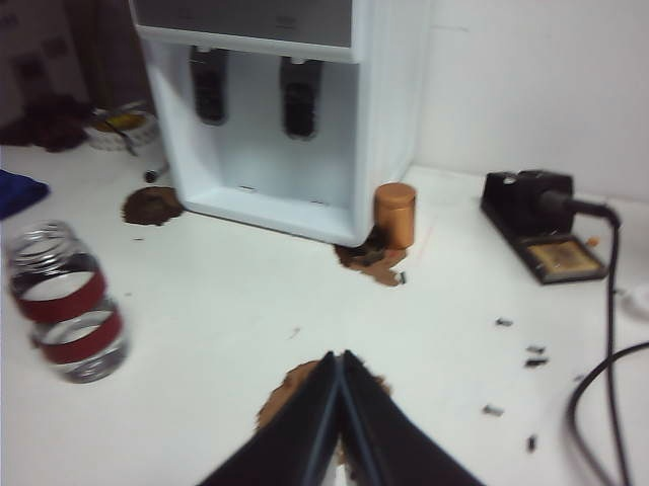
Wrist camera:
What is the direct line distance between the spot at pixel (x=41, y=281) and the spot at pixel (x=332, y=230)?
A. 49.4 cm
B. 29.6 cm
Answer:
B
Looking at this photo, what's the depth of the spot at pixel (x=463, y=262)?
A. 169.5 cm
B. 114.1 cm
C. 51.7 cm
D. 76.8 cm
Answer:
C
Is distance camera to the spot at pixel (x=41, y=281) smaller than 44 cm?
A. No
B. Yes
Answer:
B
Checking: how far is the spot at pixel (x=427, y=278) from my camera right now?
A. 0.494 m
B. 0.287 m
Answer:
A
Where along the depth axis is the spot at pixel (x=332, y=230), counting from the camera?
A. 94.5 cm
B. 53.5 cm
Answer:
B
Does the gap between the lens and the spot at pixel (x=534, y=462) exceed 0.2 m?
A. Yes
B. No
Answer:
A
